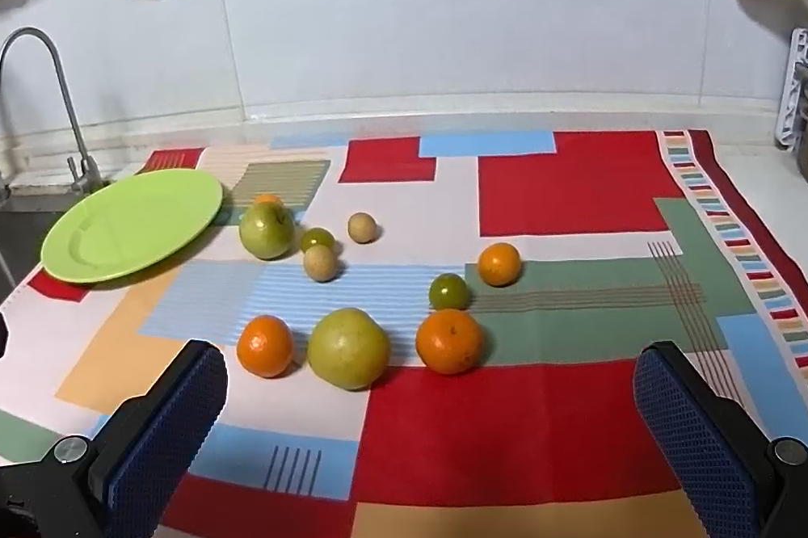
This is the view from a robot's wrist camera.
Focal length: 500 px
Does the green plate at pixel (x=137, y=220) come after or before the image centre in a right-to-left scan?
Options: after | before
after
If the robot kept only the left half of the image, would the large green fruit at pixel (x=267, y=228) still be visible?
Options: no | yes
yes
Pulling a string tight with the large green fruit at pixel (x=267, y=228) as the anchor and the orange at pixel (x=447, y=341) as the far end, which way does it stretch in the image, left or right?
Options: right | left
right
